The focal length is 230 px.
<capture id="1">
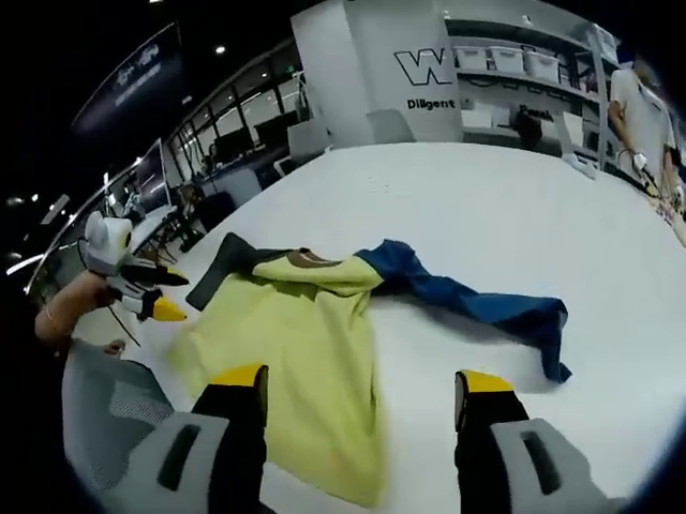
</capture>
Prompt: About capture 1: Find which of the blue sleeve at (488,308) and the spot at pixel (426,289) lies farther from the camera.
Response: The spot at pixel (426,289).

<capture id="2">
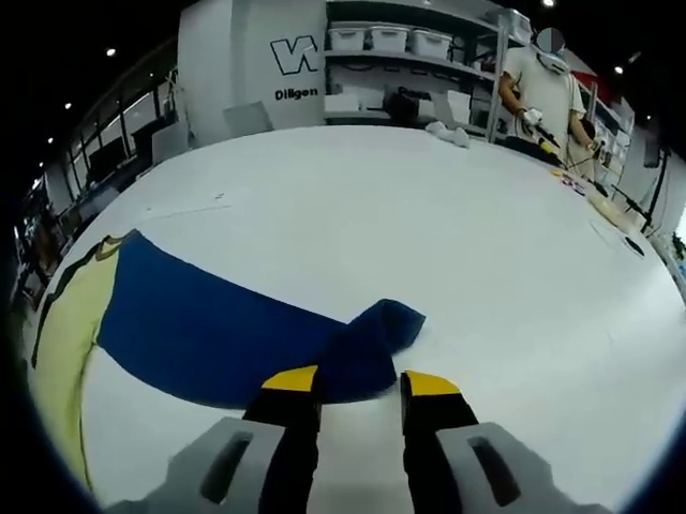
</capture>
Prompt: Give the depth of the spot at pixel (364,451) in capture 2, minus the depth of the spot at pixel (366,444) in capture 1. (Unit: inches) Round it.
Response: -2 inches.

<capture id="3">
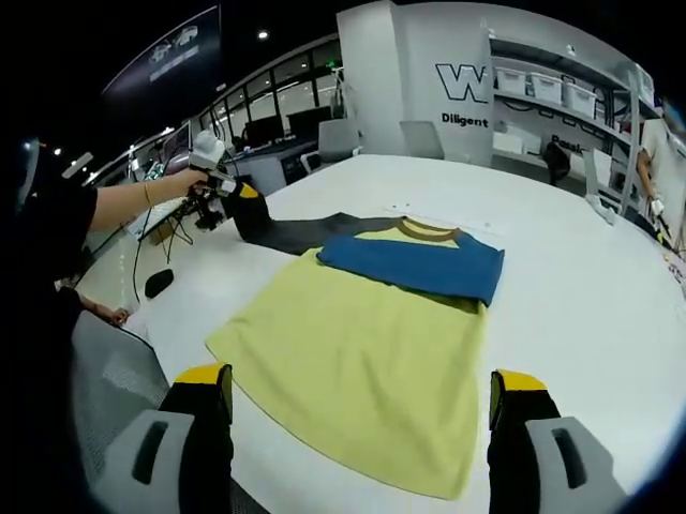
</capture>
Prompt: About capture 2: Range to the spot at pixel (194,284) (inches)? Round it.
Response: About 7 inches.

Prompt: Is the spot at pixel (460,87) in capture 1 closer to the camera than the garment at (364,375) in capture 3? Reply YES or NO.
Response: NO.

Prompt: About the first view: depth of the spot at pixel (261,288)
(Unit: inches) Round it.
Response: About 13 inches.

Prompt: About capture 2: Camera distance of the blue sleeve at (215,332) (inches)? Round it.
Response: About 5 inches.

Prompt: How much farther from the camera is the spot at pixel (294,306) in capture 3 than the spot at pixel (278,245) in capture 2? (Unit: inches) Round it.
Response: 5 inches.

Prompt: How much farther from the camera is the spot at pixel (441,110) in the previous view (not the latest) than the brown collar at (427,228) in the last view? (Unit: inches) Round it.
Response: 34 inches.

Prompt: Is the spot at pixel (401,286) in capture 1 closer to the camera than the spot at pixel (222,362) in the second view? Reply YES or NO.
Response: NO.

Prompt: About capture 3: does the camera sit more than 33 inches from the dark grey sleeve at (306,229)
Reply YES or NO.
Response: NO.

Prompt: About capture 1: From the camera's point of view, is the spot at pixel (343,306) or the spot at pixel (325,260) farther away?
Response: The spot at pixel (325,260).

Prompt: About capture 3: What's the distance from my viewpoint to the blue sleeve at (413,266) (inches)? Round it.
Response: About 14 inches.

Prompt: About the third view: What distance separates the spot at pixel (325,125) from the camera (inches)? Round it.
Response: About 81 inches.

